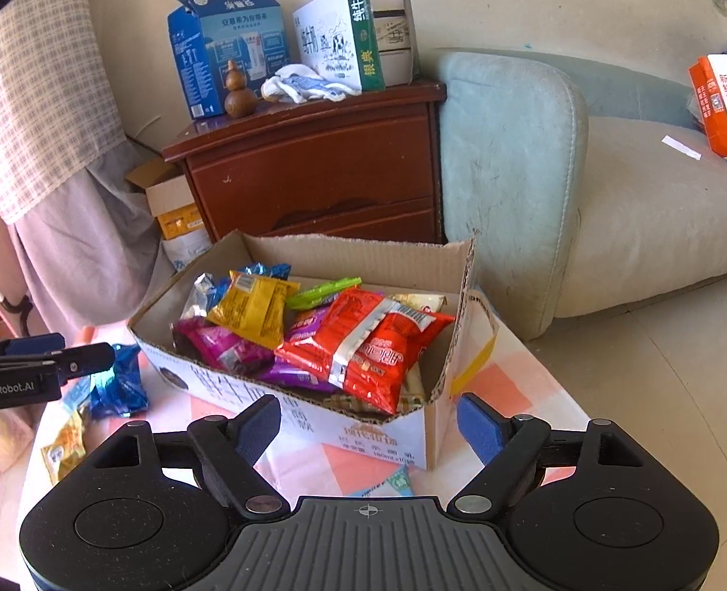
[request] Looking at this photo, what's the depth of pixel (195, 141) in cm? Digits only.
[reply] 49.7
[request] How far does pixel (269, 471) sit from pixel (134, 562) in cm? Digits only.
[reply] 23.5
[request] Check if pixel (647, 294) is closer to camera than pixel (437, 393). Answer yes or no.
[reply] No.
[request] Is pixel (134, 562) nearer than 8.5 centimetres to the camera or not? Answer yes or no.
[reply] Yes.
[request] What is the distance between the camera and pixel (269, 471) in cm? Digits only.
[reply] 24.6
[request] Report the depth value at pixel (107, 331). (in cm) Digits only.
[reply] 42.7
